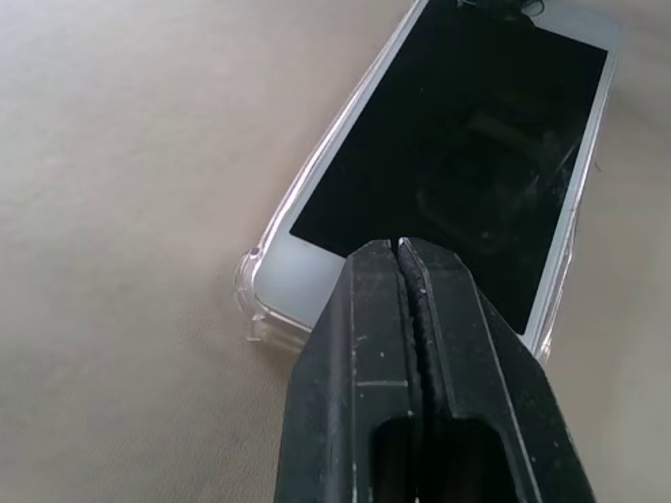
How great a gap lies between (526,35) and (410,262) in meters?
0.083

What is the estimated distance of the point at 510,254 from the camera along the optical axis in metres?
0.111

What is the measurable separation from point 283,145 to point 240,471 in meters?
0.074

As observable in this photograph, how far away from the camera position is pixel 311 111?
0.446ft

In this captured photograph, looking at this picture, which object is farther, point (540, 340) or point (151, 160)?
point (151, 160)

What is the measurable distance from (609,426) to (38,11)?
17.6 centimetres

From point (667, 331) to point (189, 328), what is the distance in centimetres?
9.8

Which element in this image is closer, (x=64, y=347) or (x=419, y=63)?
(x=64, y=347)

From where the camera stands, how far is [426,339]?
0.065 m

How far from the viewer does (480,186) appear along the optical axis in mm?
121

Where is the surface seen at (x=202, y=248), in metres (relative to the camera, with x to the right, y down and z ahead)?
(-0.028, -0.001, 0.114)

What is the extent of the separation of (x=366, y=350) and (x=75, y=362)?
6.6cm

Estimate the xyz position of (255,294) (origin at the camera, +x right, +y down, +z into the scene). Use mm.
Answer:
(-15, 8, 102)

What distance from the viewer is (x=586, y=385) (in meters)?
0.102

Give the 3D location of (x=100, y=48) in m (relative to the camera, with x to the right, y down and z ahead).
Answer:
(-0.063, -0.055, 0.143)

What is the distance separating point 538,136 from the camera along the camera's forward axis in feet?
0.401

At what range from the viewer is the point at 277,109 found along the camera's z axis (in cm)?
13.6

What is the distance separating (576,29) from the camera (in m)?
0.135

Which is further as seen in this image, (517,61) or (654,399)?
(517,61)

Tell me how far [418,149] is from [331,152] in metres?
0.020

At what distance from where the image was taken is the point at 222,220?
0.118 meters
